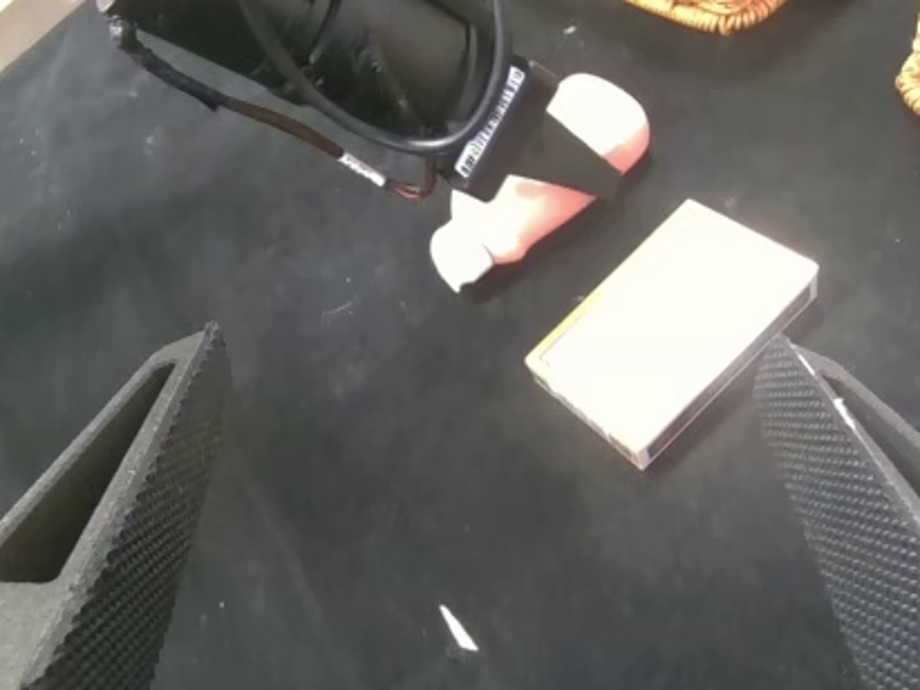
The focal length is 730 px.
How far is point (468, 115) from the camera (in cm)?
26.2
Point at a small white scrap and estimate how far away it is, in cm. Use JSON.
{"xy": [455, 628], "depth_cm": 27.1}
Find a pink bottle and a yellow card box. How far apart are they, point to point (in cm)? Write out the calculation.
Pink bottle: pixel (491, 231), depth ≈ 32.1 cm
Yellow card box: pixel (639, 359), depth ≈ 27.1 cm
Offset across the image ≈ 7.8 cm
Depth offset = 32.1 − 27.1 = 5.0 cm
Straight-line distance = √(offset across the image² + depth offset²) = √(7.8² + 5.0²) = 9.3 cm
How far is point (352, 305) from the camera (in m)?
0.365
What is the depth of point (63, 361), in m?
0.438
